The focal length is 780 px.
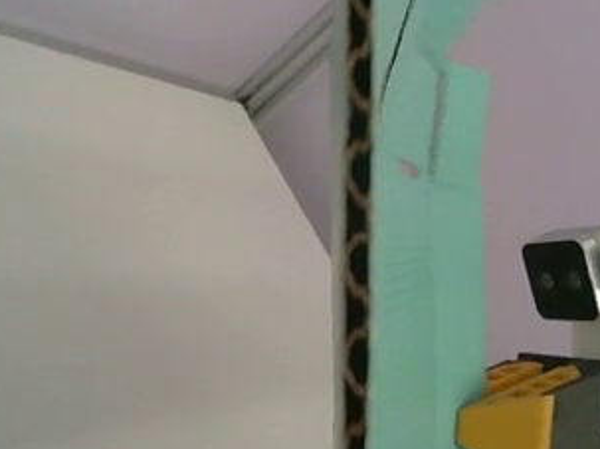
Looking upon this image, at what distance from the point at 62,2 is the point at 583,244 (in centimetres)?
51.0

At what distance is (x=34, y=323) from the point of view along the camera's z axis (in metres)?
0.474

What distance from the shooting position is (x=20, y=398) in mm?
433

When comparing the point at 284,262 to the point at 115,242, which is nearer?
the point at 115,242

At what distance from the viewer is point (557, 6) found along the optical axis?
732 mm

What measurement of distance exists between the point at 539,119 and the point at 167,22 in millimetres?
369

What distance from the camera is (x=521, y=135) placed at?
0.750 metres

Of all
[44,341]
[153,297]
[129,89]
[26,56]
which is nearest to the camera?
[44,341]

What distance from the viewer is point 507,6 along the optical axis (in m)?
0.758

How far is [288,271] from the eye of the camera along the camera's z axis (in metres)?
0.741

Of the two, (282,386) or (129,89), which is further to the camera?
(129,89)

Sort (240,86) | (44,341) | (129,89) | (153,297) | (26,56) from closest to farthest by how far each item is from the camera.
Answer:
(44,341) → (153,297) → (26,56) → (129,89) → (240,86)

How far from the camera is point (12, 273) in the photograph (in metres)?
0.486

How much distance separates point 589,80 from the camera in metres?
0.716

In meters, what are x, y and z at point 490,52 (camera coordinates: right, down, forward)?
(0.189, -0.171, 0.767)

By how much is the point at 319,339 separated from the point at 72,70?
319 mm

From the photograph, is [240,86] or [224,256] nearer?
[224,256]

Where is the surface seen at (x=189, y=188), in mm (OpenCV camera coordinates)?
(-98, -31, 701)

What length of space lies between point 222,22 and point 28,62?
22.1 centimetres

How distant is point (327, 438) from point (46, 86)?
362mm

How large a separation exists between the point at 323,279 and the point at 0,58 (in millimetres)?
356

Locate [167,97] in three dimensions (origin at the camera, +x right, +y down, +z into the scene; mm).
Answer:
(-129, -124, 775)

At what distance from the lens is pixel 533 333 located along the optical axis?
0.728 metres
